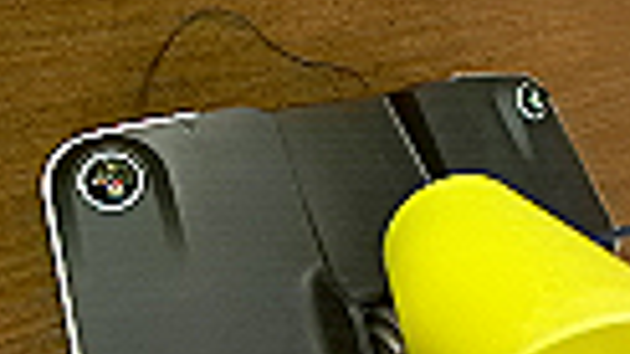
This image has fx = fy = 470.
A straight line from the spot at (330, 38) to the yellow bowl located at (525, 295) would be 81 cm long.
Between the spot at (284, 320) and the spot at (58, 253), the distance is 20 cm.
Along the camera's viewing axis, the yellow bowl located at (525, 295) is 14 cm out.
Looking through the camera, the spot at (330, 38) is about 89 cm away.
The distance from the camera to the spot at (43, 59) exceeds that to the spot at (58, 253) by 33 cm.
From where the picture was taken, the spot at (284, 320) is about 43 cm away.
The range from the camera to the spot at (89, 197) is 43 cm.
